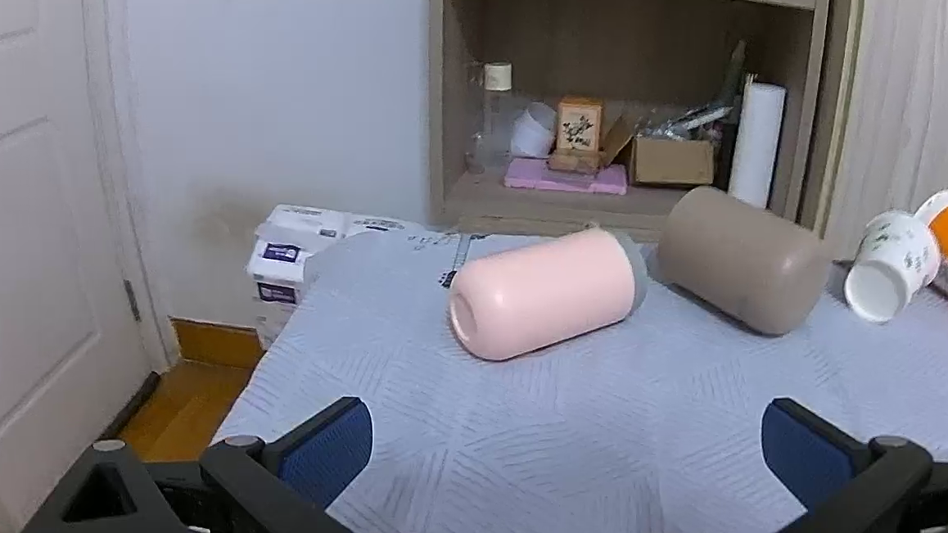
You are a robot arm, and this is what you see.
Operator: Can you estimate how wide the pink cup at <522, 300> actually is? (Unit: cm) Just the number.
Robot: 5.9
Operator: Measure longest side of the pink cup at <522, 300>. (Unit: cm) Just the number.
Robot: 12.4
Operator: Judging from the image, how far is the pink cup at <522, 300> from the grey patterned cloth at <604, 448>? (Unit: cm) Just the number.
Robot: 9.6
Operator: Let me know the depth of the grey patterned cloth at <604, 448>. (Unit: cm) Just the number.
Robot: 29.9
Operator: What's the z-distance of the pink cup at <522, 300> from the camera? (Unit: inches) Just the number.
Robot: 13.5
